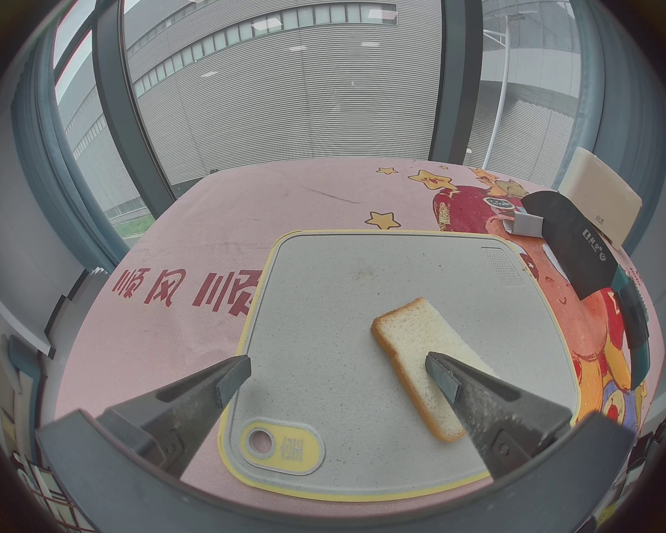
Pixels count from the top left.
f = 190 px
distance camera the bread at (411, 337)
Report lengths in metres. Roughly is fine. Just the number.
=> 0.10
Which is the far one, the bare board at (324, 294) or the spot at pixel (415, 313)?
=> bare board at (324, 294)
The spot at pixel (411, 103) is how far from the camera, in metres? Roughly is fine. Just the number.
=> 0.49
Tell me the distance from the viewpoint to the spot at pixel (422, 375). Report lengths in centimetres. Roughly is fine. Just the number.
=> 8
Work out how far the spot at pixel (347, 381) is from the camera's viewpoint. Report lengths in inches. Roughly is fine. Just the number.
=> 4
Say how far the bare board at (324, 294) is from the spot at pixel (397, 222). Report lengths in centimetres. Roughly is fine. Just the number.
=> 13
